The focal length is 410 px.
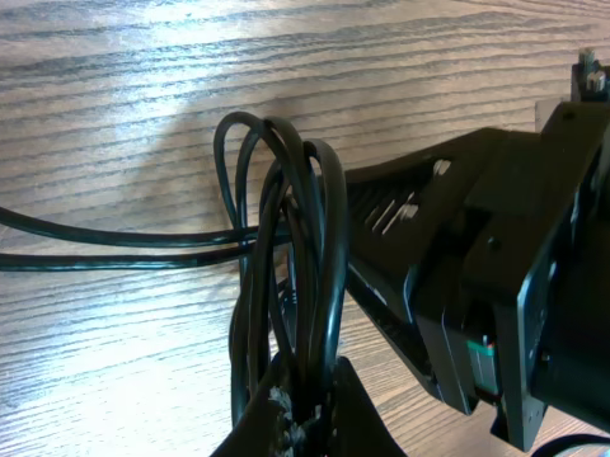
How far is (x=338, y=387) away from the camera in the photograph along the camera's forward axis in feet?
0.245

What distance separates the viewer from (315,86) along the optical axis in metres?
0.230

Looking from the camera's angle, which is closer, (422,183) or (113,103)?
(422,183)

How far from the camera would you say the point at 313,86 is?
230 millimetres

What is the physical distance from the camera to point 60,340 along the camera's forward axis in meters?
0.209

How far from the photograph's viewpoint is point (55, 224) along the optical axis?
0.634 ft

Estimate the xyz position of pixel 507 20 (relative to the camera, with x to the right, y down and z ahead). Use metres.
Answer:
(0.139, -0.143, 0.277)

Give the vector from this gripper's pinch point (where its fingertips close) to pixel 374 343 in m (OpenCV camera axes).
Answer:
(0.049, 0.052, 0.212)

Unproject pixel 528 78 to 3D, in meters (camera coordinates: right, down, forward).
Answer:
(0.166, -0.112, 0.300)

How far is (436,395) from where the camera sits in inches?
5.62

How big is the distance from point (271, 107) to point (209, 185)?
5.4cm

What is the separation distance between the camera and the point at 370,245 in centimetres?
11.6

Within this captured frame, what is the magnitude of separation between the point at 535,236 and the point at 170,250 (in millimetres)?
183

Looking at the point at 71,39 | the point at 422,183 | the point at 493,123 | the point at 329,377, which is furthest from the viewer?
the point at 493,123

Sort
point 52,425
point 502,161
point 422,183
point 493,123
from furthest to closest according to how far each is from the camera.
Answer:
1. point 493,123
2. point 52,425
3. point 422,183
4. point 502,161

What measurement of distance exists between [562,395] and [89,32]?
0.215 m

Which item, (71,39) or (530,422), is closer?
(530,422)

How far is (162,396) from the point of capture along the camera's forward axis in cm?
24.2

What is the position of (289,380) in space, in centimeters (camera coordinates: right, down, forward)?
(-0.3, 2.9, 7.8)

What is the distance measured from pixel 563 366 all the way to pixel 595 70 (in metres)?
0.117

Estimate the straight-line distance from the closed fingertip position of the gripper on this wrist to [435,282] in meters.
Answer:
0.037

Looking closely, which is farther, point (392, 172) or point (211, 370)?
point (211, 370)

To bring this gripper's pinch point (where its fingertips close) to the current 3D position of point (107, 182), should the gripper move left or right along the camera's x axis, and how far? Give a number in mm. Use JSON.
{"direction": "left", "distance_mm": 96}

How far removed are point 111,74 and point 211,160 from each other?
0.059 m

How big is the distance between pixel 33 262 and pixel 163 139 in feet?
0.269

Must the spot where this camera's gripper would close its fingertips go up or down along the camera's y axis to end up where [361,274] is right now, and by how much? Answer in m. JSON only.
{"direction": "up", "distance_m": 0.020}

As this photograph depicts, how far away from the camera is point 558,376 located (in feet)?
0.322
